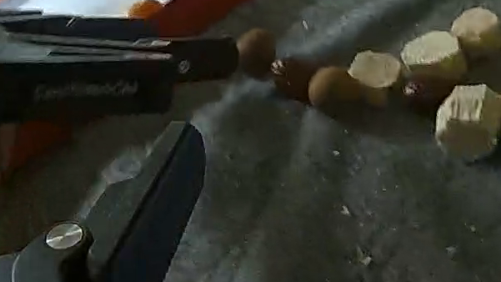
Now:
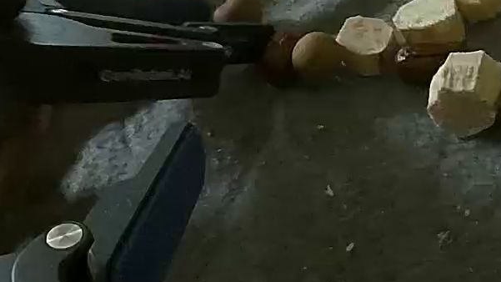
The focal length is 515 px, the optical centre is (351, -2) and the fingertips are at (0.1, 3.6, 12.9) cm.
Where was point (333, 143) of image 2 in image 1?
[348, 168]
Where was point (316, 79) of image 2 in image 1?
[331, 110]
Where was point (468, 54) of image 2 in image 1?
[473, 87]
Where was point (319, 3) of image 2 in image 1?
[330, 39]
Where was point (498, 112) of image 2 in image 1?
[500, 139]
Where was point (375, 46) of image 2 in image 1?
[385, 79]
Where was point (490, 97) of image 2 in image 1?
[492, 126]
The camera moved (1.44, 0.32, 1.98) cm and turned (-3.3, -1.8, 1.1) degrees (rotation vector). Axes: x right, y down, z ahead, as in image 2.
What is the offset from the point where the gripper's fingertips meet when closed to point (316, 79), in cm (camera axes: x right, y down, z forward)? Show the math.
In image 1: (331, 110)
Lens distortion: small
Without the rotation = (331, 110) rotated by (3.3, 1.8, -1.1) degrees = (349, 79)
Disparity in x = 349 - 316 = 33 px
Pixels from centre = 349 - 351 = -2 px
Depth = (focal length · move right - pixels from centre · move ahead) / disparity = (515 · 1.44 - (-2) · 1.98) / 33 = (741.6 - (-3.96)) / 33 = 745.56 / 33 = 22.6 cm
Right of the camera = (x - centre x) · depth / focal length = (316 - 351) · 22.6 / 515 = -1.5 cm
Down from the camera = (y - centre y) · depth / focal length = (79 - (-2)) · 22.6 / 515 = 3.6 cm
Offset = (right, down, depth) - fingertips = (-1.5, 3.6, 22.6) - (0.1, 3.6, 12.9) = (-1.6, 0.0, 9.7) cm
Between the fingers? no
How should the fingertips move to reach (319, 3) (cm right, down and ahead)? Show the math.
In image 1: (330, 39)
Lens distortion: small
Without the rotation = (330, 39) rotated by (3.3, 1.8, -1.1) degrees = (347, 9)
Disparity in x = 347 - 319 = 28 px
Pixels from centre = 347 - 351 = -4 px
Depth = (focal length · move right - pixels from centre · move ahead) / disparity = (515 · 1.44 - (-4) · 1.98) / 28 = (741.6 - (-7.92)) / 28 = 749.52 / 28 = 26.8 cm
Right of the camera = (x - centre x) · depth / focal length = (319 - 351) · 26.8 / 515 = -1.7 cm
Down from the camera = (y - centre y) · depth / focal length = (3 - (-2)) · 26.8 / 515 = 0.3 cm
Offset = (right, down, depth) - fingertips = (-1.7, 0.3, 26.8) - (0.1, 3.6, 12.9) = (-1.8, -3.3, 13.9) cm
Between the fingers? no
